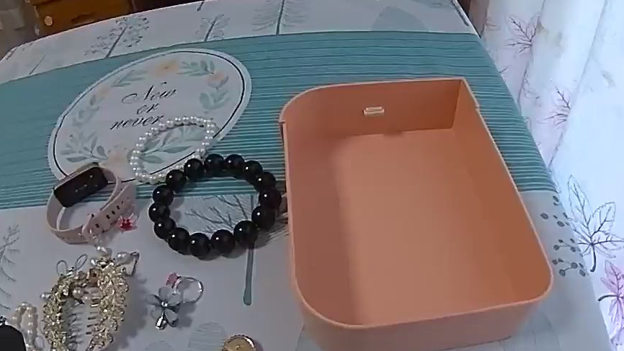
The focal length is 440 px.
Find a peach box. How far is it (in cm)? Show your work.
Pixel: (414, 243)
Endpoints: (289, 232), (520, 197)
Apparent span = √((520 − 289)² + (232 − 197)²) = 234 px
Physical span ≈ 14.1 cm
Depth = focal length × physical span / apparent span = 440 × 14.1 / 234 = 26.5 cm
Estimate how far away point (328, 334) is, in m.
0.211
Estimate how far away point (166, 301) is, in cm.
24.5
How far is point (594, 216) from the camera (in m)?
0.411
